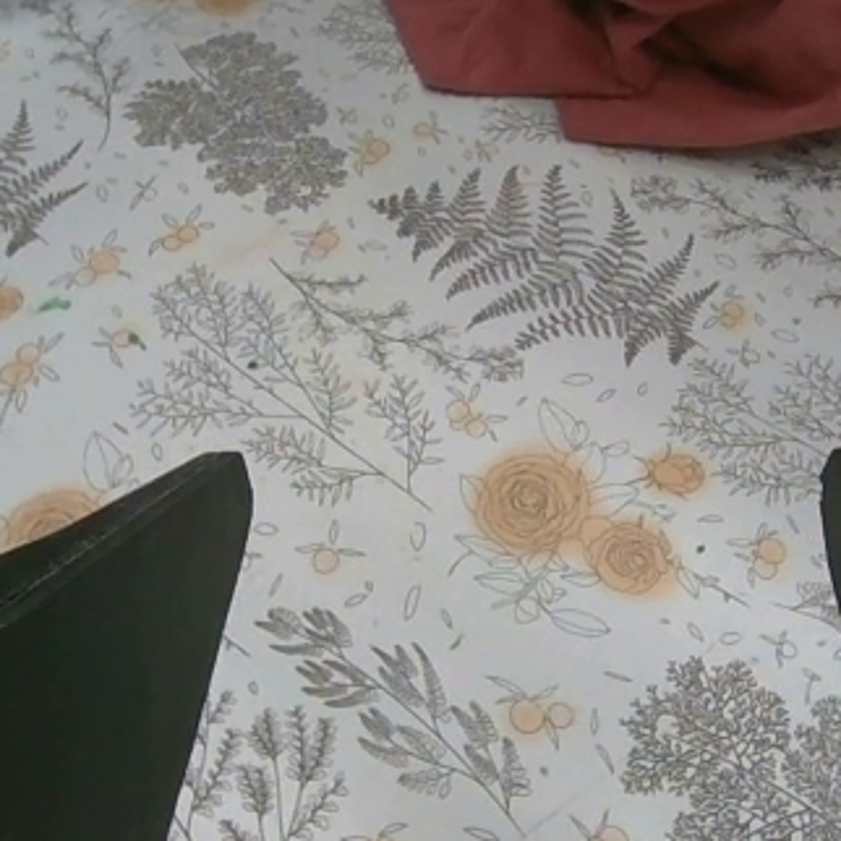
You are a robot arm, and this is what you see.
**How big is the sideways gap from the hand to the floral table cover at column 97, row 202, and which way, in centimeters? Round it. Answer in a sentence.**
The left/right displacement of the floral table cover at column 97, row 202 relative to the tool tip is 20 cm to the left.

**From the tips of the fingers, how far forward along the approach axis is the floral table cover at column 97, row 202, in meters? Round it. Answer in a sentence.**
Along the tool axis, the floral table cover at column 97, row 202 sits beyond the tool tip by 0.26 m.

